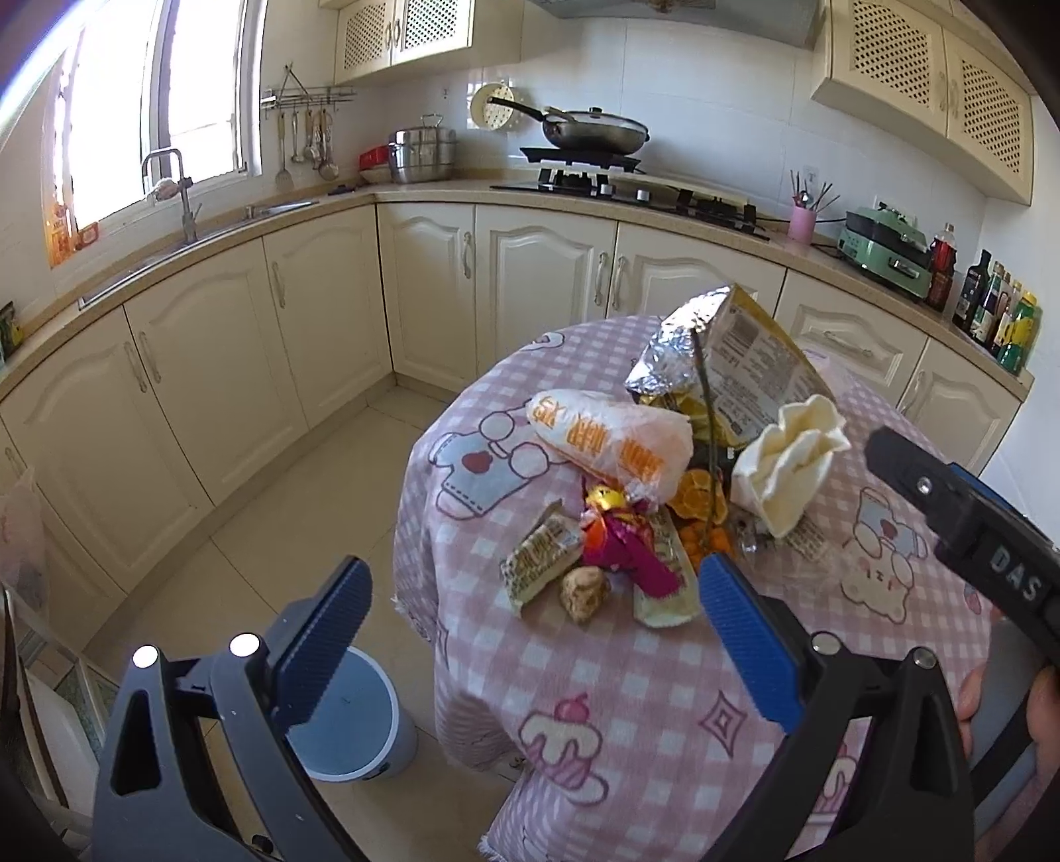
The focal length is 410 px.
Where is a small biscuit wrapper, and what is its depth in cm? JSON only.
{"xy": [540, 564], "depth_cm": 19.8}
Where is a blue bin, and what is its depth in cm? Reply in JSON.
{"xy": [352, 723], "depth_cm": 58.5}
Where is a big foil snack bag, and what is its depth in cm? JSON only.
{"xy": [736, 359], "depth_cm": 26.2}
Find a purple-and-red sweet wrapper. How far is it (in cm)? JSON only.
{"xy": [623, 544], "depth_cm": 18.3}
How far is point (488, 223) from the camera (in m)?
0.991
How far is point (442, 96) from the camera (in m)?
1.253
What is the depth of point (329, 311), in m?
1.127
